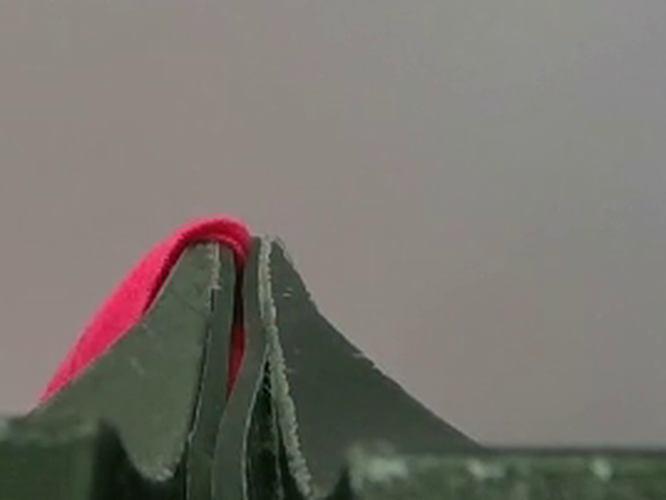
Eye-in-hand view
Prompt: Given 52 inches, is the spot at pixel column 58, row 1 nearer the camera than that?
Response: Yes

Prompt: Distance of the spot at pixel column 339, row 361 from the lens, in inches?
Response: 3.7 inches

Prompt: What's the distance from my viewpoint to the spot at pixel column 510, row 36, in inches?
Response: 27.2 inches

Prompt: Can you measure the spot at pixel column 592, row 152 to the spot at pixel column 354, row 95, in inches?
Response: 7.3 inches

Prompt: Estimate the camera's range to the spot at pixel column 592, row 152. In inches, please.
Response: 29.1 inches

